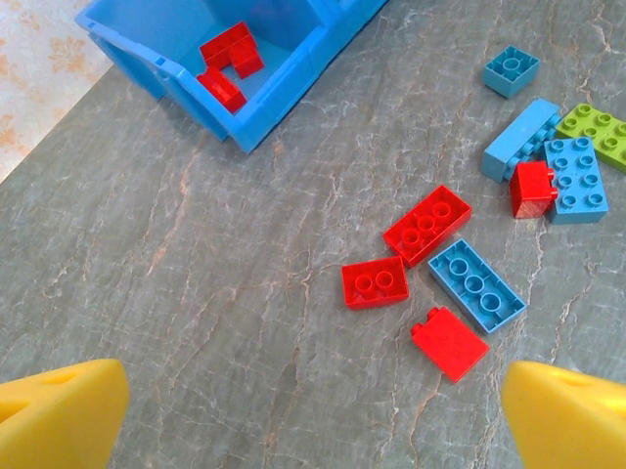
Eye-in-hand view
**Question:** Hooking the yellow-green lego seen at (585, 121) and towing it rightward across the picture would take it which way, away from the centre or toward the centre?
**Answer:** away from the centre

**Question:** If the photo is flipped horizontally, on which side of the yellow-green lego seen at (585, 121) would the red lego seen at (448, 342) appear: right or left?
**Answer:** right

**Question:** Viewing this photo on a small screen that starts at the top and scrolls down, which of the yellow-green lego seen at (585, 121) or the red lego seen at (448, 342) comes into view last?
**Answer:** the red lego

